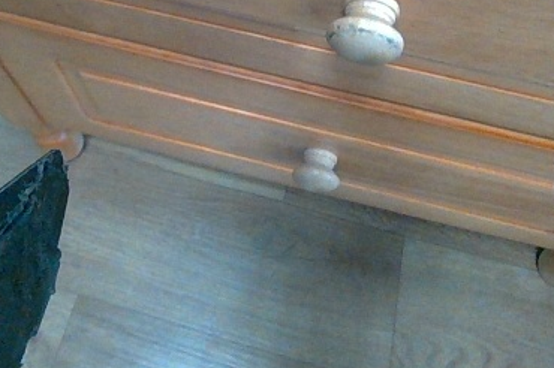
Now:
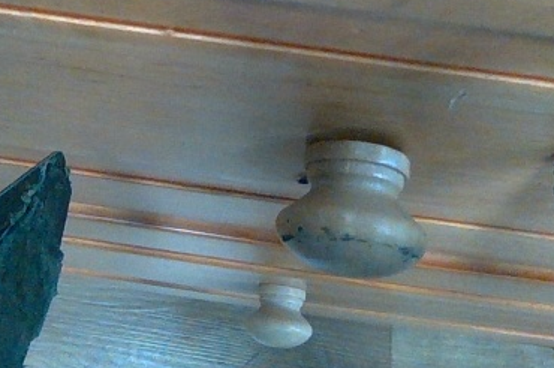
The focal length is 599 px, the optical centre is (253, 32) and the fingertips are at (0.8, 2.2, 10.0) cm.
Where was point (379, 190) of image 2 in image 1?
[382, 17]
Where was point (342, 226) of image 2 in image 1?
[359, 24]
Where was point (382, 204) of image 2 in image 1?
[380, 19]
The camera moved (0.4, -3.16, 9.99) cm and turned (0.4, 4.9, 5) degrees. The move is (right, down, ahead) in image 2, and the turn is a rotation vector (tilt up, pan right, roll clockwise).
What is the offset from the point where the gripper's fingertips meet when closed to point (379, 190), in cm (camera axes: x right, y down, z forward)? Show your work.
Same point in image 1: (382, 17)
Lens distortion: small
With the camera's turn undone = (382, 17) rotated by (-0.4, -4.9, -5) degrees = (328, 13)
Disparity in y = 13 - 190 = -177 px
Pixels from centre = 13 - 32 = -19 px
Depth = (focal length · move down - pixels from centre · move ahead) / disparity = (599 · (-3.16) - (-19) · 9.99) / (-177) = (-1892.84 - (-189.81)) / (-177) = -1703.03 / (-177) = 9.6 cm
Right of the camera = (x - centre x) · depth / focal length = (379 - 253) · 9.6 / 599 = 2.0 cm
Down from the camera = (y - centre y) · depth / focal length = (190 - 32) · 9.6 / 599 = 2.5 cm
From the fingertips = (right, down, depth) - fingertips = (2.0, 2.5, 9.6) - (0.8, 2.2, 10.0) = (1.2, 0.3, -0.4) cm
Would closing now pinch that exact spot? yes
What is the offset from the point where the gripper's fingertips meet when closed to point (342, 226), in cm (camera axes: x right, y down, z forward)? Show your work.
Same point in image 1: (359, 24)
Lens distortion: small
With the camera's turn undone = (359, 24) rotated by (-0.4, -4.9, -5) degrees = (306, 21)
Disparity in y = 21 - 226 = -205 px
Pixels from centre = 21 - 32 = -11 px
Depth = (focal length · move down - pixels from centre · move ahead) / disparity = (599 · (-3.16) - (-11) · 9.99) / (-205) = (-1892.84 - (-109.89)) / (-205) = -1782.95 / (-205) = 8.7 cm
Right of the camera = (x - centre x) · depth / focal length = (342 - 253) · 8.7 / 599 = 1.3 cm
Down from the camera = (y - centre y) · depth / focal length = (226 - 32) · 8.7 / 599 = 2.8 cm
From the fingertips = (right, down, depth) - fingertips = (1.3, 2.8, 8.7) - (0.8, 2.2, 10.0) = (0.5, 0.6, -1.3) cm
Would closing now pinch that exact spot? yes
